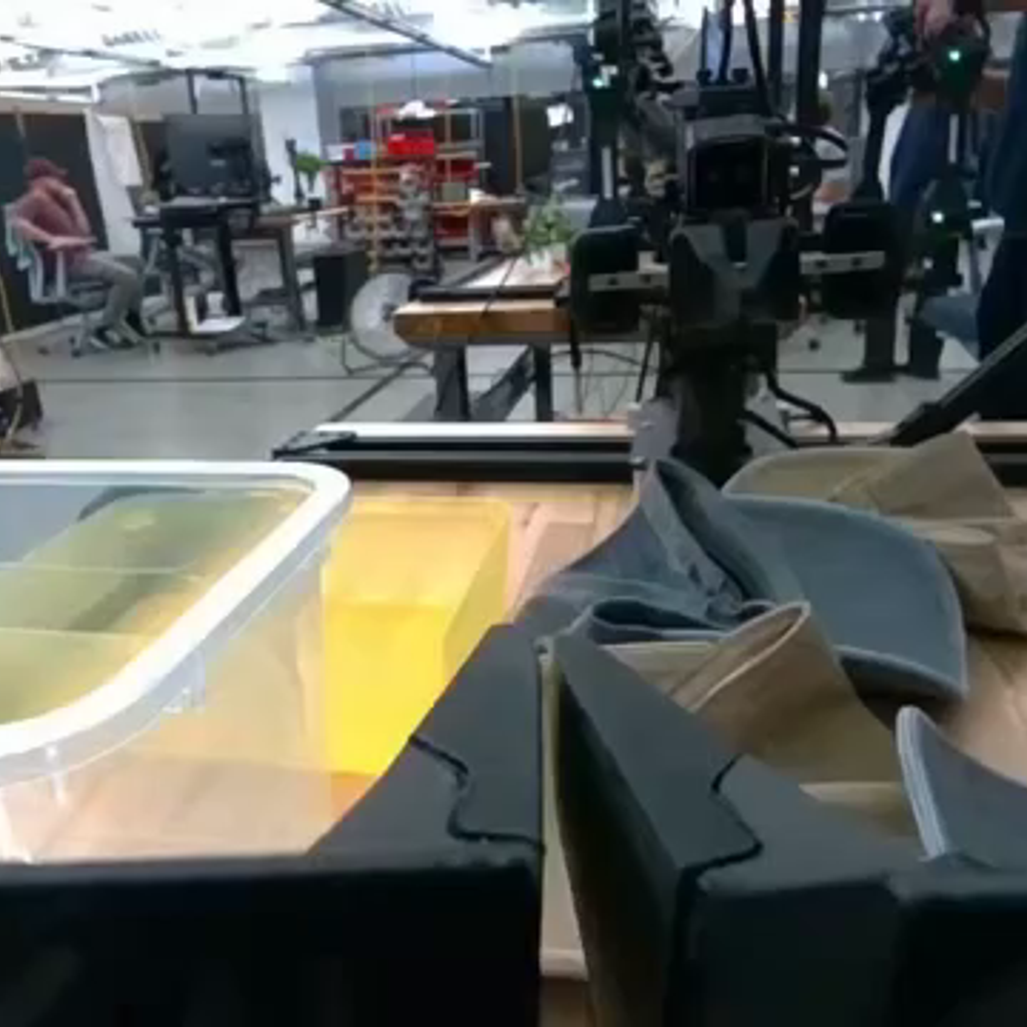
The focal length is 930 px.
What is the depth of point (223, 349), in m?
5.48
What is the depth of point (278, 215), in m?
5.07
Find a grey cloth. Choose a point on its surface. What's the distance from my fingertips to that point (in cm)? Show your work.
Where the fingertips would meet: pixel (571, 684), depth ≈ 11.0 cm
Grey cloth: pixel (711, 557), depth ≈ 54.3 cm
Forward = object depth - fingertip depth = 54.3 - 11.0 = 43.3 cm
Right of the fingertips ≈ 12.3 cm
Down from the fingertips ≈ 0.1 cm
Distance = sqrt(forward^2 + right^2 + down^2) = sqrt(43.3^2 + 12.3^2 + 0.1^2) = 45.0 cm
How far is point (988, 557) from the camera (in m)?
0.51
